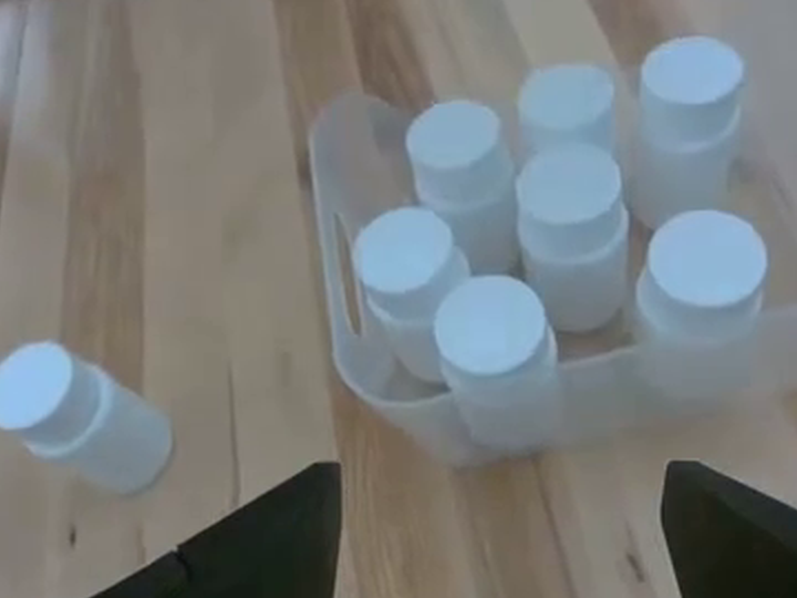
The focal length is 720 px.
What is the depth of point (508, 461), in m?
0.28
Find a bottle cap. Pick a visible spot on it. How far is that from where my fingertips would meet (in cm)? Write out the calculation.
Where the fingertips would meet: at (504, 488), depth ≈ 10.9 cm
Bottle cap: at (490, 320), depth ≈ 22.9 cm
Ahead = object depth − fingertip depth = 22.9 − 10.9 = 12.0 cm
Right of the fingertips ≈ 0.7 cm
Down from the fingertips ≈ -3.3 cm
Straight-line distance = √(ahead² + right² + down²) = √(12.0² + 0.7² + (-3.3)²) = 12.5 cm
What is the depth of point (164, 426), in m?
0.32
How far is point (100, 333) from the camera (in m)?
0.35
